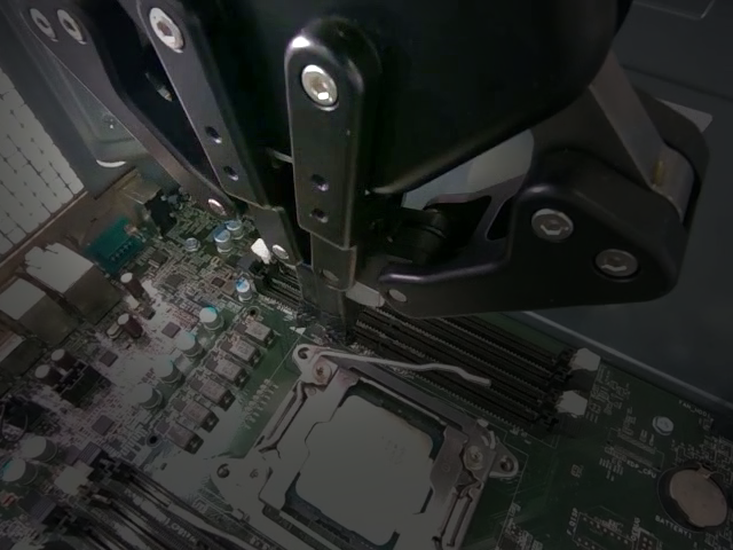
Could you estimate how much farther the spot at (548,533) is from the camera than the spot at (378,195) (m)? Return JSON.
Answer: {"estimate_m": 0.074}
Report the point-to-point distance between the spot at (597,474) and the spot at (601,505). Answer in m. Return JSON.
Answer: {"estimate_m": 0.011}
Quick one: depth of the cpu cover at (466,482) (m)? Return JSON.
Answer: {"estimate_m": 0.169}
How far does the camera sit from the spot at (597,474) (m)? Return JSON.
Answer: {"estimate_m": 0.176}
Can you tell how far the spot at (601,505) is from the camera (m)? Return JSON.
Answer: {"estimate_m": 0.170}
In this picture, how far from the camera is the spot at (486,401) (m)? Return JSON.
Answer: {"estimate_m": 0.188}
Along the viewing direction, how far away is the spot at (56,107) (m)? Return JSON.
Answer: {"estimate_m": 0.174}
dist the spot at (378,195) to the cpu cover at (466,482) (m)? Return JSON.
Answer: {"estimate_m": 0.127}
